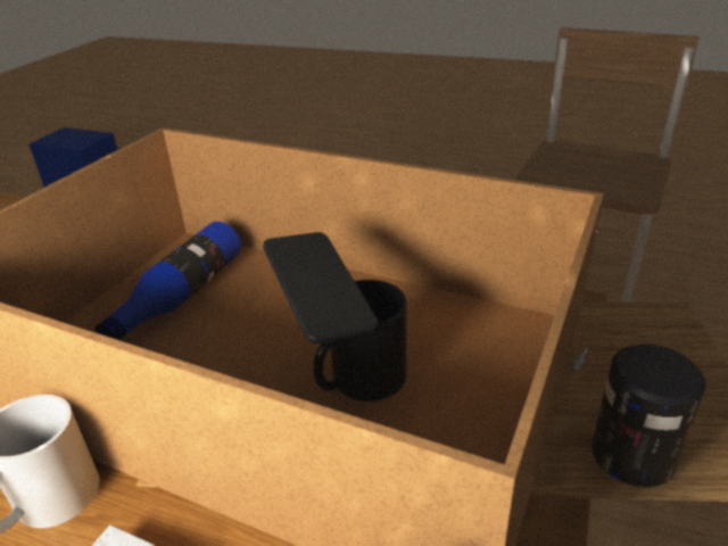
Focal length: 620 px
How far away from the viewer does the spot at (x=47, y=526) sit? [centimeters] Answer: The z-distance from the camera to the spot at (x=47, y=526) is 54.3cm.
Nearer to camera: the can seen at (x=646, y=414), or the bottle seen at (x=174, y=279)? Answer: Between the can seen at (x=646, y=414) and the bottle seen at (x=174, y=279), the one closer to the camera is the can.
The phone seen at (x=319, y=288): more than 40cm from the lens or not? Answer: yes
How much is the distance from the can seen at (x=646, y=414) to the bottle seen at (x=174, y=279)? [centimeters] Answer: The actual distance between the can seen at (x=646, y=414) and the bottle seen at (x=174, y=279) is close to 54.5cm.
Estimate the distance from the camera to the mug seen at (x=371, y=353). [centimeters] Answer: Relative to the camera, the mug seen at (x=371, y=353) sits at a depth of 61.3cm.
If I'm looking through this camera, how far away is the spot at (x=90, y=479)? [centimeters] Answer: From where the picture was taken, the spot at (x=90, y=479) is about 56.1cm away.
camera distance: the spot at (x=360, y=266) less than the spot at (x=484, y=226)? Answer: no
